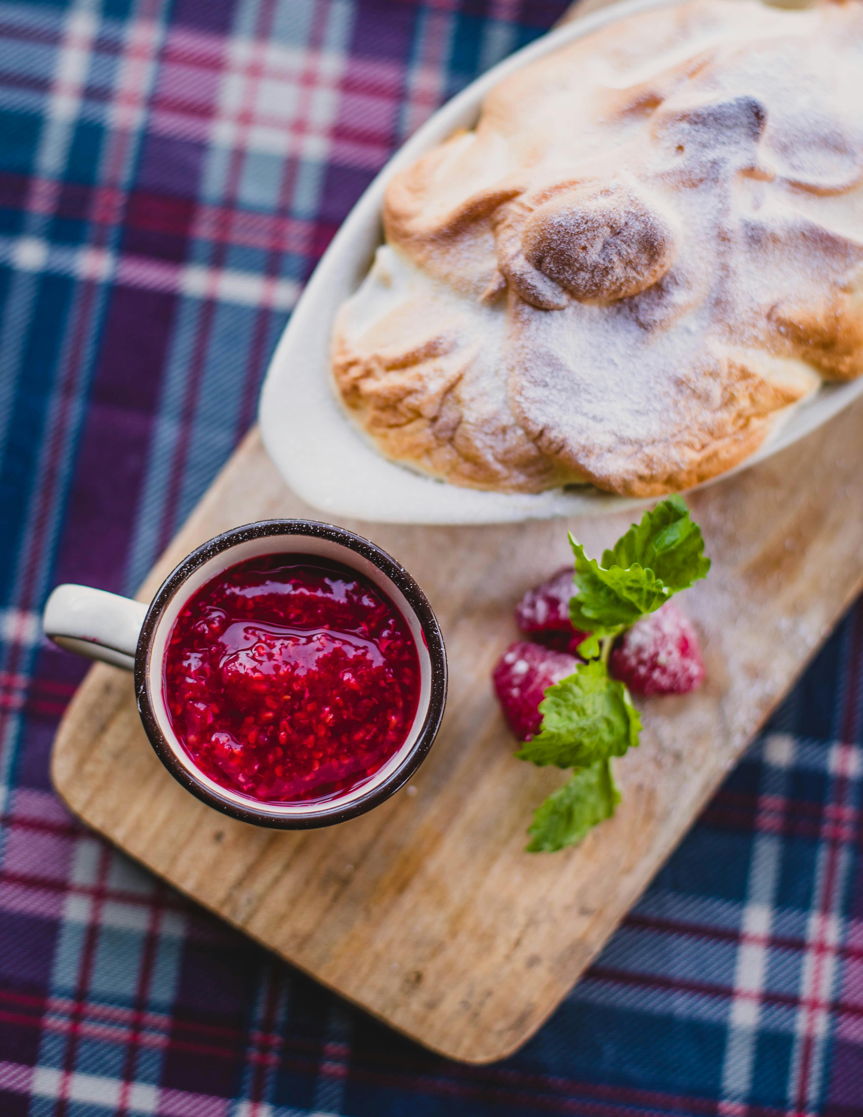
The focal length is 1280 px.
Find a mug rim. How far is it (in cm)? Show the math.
Location: (415, 607)
Endpoints: (244, 524), (344, 821)
Size in the image = √((344 − 244)² + (821 − 524)²) = 313 px
Actual size ≈ 7.5 cm
Distance = focal length × actual size ÷ size in the image = 1280 × 7.5 ÷ 313 = 30.7 cm
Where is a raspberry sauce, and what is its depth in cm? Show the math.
Location: (291, 679)
Endpoints: (164, 668), (419, 690)
Size in the image = √((419 − 164)² + (690 − 668)²) = 256 px
Actual size ≈ 6.2 cm
Distance = focal length × actual size ÷ size in the image = 1280 × 6.2 ÷ 256 = 31.0 cm
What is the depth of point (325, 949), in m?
0.369
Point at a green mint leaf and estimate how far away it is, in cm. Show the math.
Location: (584, 721)
Endpoints: (523, 760), (625, 688)
Size in the image = √((625 − 523)² + (760 − 688)²) = 125 px
Actual size ≈ 3.3 cm
Distance = focal length × actual size ÷ size in the image = 1280 × 3.3 ÷ 125 = 33.8 cm
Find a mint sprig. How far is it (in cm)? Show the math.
Location: (589, 690)
Endpoints: (546, 851), (667, 499)
Size in the image = √((667 − 546)² + (851 − 499)²) = 372 px
Actual size ≈ 9.7 cm
Distance = focal length × actual size ÷ size in the image = 1280 × 9.7 ÷ 372 = 33.4 cm
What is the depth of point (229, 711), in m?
0.310
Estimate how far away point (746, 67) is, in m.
0.324
